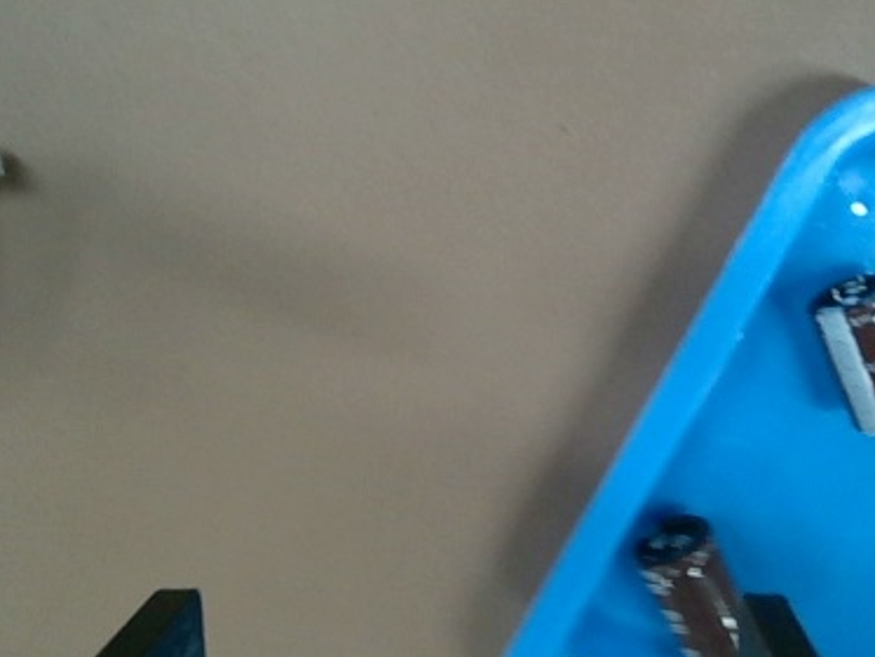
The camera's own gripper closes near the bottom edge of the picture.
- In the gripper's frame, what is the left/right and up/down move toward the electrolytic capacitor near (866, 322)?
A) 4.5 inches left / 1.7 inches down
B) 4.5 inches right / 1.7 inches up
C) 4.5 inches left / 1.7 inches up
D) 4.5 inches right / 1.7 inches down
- B)
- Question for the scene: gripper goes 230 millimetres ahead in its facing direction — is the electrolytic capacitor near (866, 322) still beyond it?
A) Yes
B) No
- B)
